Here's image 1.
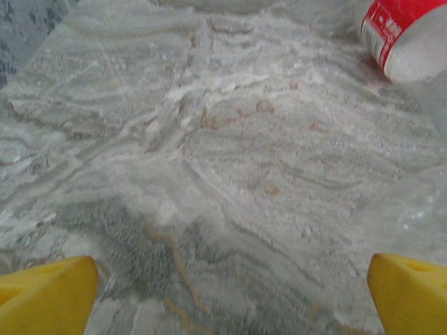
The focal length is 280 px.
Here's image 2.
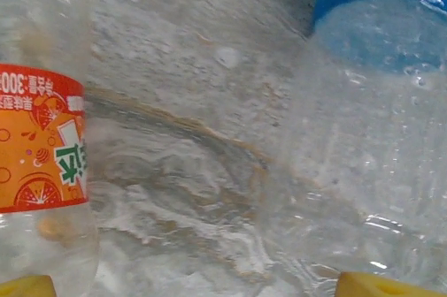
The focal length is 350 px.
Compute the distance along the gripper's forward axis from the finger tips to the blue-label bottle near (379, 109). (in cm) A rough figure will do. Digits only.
10
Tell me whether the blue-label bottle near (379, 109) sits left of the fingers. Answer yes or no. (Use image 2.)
No
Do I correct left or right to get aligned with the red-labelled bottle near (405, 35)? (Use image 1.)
right
